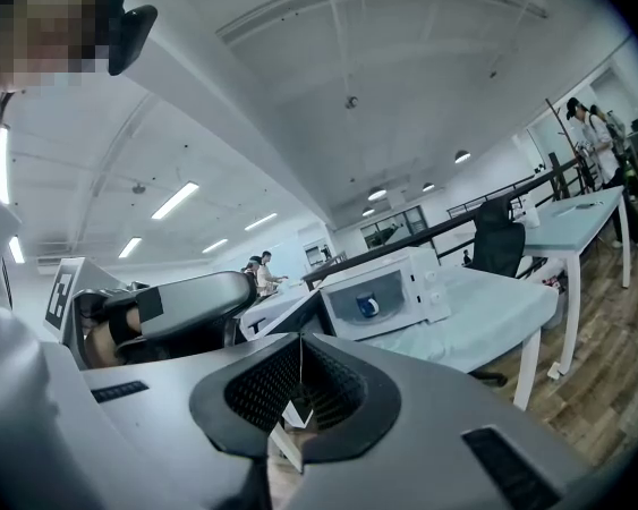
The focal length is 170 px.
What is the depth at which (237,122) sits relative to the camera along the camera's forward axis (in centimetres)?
93.7

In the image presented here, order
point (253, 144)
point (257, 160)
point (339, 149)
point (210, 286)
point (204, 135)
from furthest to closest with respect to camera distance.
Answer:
point (339, 149), point (204, 135), point (257, 160), point (253, 144), point (210, 286)

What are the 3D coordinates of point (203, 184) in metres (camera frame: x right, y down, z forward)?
(-2.504, -1.541, 3.091)

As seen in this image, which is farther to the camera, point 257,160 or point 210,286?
point 257,160

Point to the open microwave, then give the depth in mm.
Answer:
[430, 285], 515 mm

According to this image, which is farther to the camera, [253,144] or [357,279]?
[253,144]

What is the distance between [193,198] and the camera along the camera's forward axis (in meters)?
3.34

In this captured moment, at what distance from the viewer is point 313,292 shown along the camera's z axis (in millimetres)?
576

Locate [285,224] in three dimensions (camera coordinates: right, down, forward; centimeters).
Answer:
(-119.6, -105.9, 590.1)

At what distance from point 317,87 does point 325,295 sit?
2.88 meters

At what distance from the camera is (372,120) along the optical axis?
9.273 ft

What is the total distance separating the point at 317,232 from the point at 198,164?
4059mm

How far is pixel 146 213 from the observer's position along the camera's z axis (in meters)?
2.81

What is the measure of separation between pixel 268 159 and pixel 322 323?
1565mm

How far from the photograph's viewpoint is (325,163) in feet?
12.44

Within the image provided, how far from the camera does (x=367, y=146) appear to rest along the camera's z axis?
11.759 feet

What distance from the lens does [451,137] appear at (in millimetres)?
3669

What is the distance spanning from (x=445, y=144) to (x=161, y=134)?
6758 millimetres
